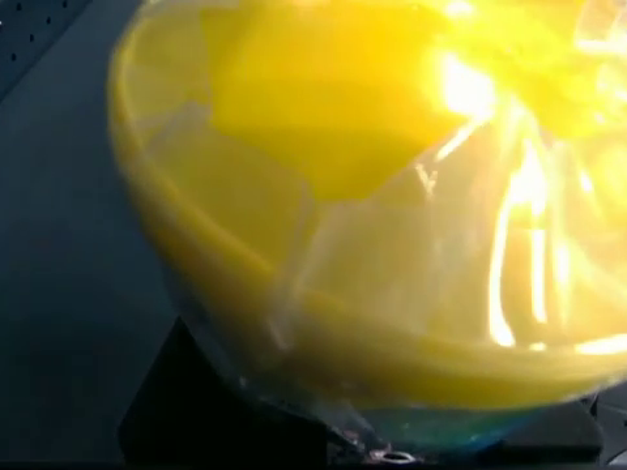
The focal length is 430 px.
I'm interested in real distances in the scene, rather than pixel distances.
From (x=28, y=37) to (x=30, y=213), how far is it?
166 mm

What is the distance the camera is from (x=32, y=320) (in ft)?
0.75

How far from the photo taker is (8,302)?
0.761 ft

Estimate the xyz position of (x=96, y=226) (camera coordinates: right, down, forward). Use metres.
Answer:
(-0.136, -0.005, 0.264)

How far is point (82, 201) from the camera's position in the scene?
0.27 m

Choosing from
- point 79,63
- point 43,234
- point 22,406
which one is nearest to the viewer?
point 22,406

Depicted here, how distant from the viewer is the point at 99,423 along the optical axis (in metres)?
0.21

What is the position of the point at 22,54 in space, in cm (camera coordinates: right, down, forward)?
(-22.8, -14.2, 33.0)

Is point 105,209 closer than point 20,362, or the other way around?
point 20,362

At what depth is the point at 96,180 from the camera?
28.2 cm

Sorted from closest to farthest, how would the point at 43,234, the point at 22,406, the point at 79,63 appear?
the point at 22,406 < the point at 43,234 < the point at 79,63

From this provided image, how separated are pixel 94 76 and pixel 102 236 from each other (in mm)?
159

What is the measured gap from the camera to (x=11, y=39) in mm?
317

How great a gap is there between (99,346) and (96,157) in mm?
138

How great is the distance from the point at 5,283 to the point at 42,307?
0.03m

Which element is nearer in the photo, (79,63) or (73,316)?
(73,316)

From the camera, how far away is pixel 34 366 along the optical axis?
0.22 metres

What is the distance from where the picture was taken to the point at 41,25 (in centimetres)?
34.5

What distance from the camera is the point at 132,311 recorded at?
0.782 ft

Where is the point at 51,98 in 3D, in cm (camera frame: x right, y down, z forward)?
(-20.0, -10.4, 32.2)

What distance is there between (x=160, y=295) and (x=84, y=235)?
0.07m
